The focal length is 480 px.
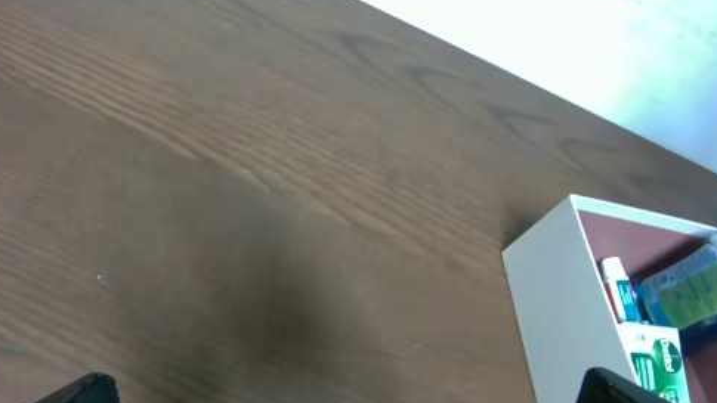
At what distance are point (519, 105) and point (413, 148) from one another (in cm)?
19.9

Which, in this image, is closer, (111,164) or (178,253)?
(178,253)

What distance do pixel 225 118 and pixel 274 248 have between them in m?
0.136

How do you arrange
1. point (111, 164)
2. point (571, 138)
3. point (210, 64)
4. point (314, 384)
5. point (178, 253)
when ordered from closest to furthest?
point (314, 384) < point (178, 253) < point (111, 164) < point (210, 64) < point (571, 138)

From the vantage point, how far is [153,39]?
45.2 cm

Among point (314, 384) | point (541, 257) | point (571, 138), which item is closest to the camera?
point (314, 384)

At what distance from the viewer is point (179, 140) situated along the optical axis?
39.2cm

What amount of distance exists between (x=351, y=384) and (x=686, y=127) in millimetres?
582

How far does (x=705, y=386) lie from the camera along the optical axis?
426mm

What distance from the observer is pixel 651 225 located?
0.410 meters

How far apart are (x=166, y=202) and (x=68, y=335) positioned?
0.377 feet

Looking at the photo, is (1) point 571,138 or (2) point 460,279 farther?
(1) point 571,138

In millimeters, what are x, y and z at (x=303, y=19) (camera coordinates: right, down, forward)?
(-63, -207, 556)

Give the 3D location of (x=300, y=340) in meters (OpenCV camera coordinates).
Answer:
(-0.040, 0.097, 0.328)

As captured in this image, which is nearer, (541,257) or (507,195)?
(541,257)

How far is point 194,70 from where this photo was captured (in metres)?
0.446

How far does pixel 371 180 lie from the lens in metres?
0.443

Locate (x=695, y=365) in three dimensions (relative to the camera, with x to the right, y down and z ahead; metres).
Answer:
(0.307, 0.150, 0.440)

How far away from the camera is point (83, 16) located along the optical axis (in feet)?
1.431

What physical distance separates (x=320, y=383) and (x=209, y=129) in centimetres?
23.1

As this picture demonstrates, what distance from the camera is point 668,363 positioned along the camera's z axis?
375mm

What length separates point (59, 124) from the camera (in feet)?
1.180

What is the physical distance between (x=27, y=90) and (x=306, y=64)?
0.256 metres
